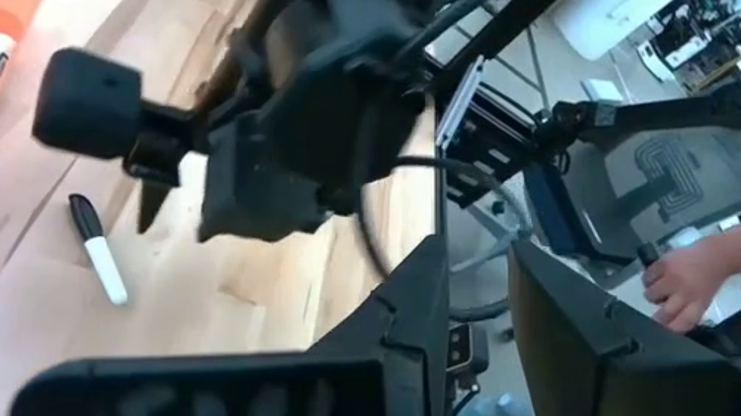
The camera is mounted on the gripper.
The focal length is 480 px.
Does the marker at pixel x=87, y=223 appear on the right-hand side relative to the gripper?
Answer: No.
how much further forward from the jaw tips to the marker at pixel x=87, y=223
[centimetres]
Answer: About 21.5 cm.
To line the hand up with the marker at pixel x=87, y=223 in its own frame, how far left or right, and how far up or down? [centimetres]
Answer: Left: 26.8 cm and down: 9.5 cm.
